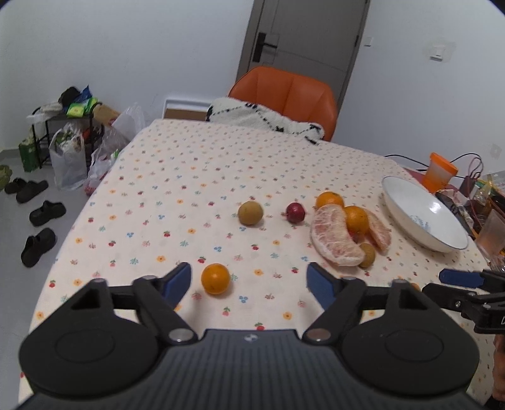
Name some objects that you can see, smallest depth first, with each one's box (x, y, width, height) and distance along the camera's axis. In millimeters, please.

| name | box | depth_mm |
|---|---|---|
| small orange fruit | [201, 263, 29, 32] | 175 |
| brown round fruit | [359, 243, 17, 25] | 234 |
| peeled pomelo segment | [311, 204, 54, 62] | 243 |
| brown round fruit | [238, 201, 25, 25] | 252 |
| small orange fruit | [344, 206, 25, 28] | 257 |
| peeled pomelo segment | [365, 209, 26, 42] | 260 |
| small orange fruit | [315, 191, 29, 18] | 292 |
| white bowl | [382, 176, 86, 77] | 370 |
| orange plastic cup | [422, 152, 36, 42] | 491 |
| orange leather chair | [229, 66, 108, 75] | 947 |
| white plastic bag | [49, 123, 38, 67] | 1174 |
| white plastic bag | [84, 149, 34, 47] | 1266 |
| white plastic bag | [95, 103, 58, 55] | 1329 |

